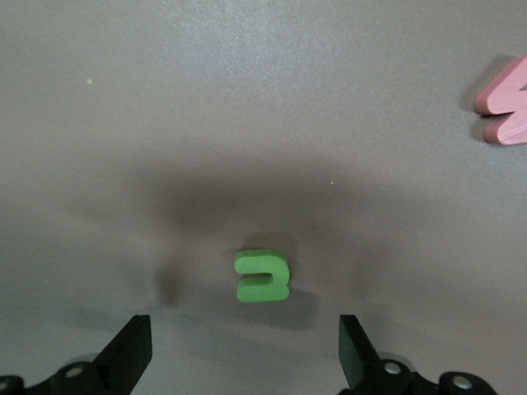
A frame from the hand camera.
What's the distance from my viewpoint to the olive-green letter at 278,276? 14.5 centimetres
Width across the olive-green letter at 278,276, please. 2.3 centimetres
